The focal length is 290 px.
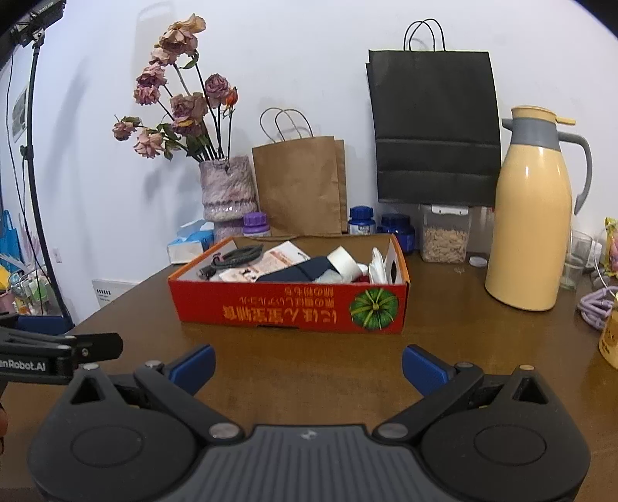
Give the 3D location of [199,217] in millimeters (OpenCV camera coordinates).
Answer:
(-334, -186, 812)

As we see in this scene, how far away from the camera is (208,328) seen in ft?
1.29

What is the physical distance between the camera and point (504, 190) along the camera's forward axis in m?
0.35

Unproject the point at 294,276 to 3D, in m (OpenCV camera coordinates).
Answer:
(-0.023, -0.003, 0.409)

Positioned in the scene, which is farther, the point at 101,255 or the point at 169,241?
the point at 101,255

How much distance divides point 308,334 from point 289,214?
0.36 metres

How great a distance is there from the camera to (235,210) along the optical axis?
64.0 centimetres

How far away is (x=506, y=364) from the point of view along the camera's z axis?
26.7 centimetres

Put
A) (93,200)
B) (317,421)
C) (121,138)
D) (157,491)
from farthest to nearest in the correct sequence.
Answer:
(93,200), (121,138), (317,421), (157,491)

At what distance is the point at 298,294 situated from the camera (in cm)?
34.9

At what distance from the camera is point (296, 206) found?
63.5 centimetres

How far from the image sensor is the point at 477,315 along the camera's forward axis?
0.37 m

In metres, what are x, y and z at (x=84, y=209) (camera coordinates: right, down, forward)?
(-1.002, -0.307, 0.954)

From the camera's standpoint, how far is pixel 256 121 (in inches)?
25.69

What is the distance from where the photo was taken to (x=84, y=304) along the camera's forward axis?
1227mm

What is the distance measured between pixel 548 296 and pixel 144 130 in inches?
33.85

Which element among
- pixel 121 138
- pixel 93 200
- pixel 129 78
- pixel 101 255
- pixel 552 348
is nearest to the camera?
pixel 552 348

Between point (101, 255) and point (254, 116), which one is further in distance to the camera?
point (101, 255)

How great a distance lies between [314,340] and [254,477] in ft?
1.03

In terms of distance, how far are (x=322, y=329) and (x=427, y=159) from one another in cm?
38.3

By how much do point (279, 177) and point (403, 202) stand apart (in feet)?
0.94

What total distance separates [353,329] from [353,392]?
0.10 m

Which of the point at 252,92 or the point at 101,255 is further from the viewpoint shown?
the point at 101,255
